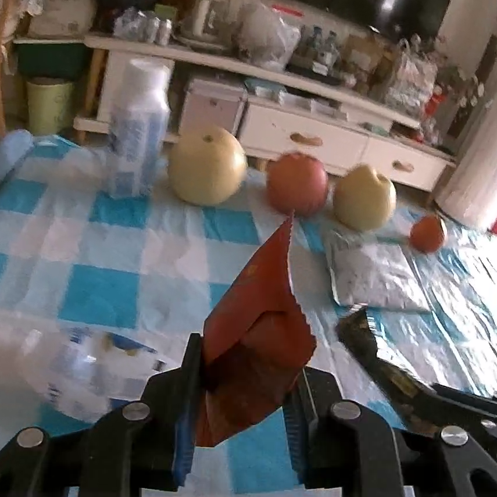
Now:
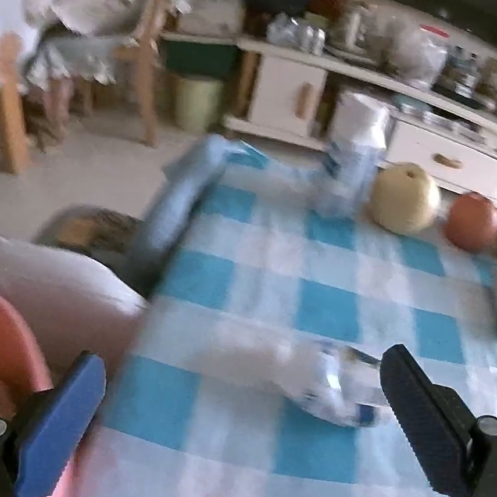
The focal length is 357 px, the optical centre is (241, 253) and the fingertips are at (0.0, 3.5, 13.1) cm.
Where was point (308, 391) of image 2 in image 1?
[53, 386]
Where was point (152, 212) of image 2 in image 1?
out of view
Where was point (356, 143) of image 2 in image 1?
[133, 111]
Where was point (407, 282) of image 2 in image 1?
[205, 255]
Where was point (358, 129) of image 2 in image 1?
[135, 95]
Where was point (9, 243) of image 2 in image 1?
out of view
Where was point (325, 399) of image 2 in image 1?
[72, 395]
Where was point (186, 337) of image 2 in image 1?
out of view
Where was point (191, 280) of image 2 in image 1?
out of view
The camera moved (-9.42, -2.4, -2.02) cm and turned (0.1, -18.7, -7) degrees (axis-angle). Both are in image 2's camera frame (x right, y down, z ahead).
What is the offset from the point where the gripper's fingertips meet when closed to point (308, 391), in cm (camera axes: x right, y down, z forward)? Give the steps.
Match in image 1: (53, 386)
Lens distortion: too large to triangulate
Depth ≈ 20.7 cm
Right of the camera ≈ 4.2 cm
Down from the camera ≈ 8.6 cm
Offset = (right, down, depth) - fingertips = (4.2, 8.6, 20.7) - (0.0, 3.5, 13.1) = (4.2, 5.1, 7.6) cm
If I closed now, would that point be between the fingertips? no
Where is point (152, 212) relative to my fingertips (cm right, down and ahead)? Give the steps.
Match in image 1: out of view, so can't triangulate
Depth ≈ 33.1 cm
Right of the camera ≈ -8.5 cm
Down from the camera ≈ -3.9 cm
Offset = (right, down, depth) - fingertips = (-8.5, -3.9, 33.1) - (0.0, 3.5, 13.1) = (-8.5, -7.4, 20.0) cm
If I closed now, would that point be between the fingertips? no
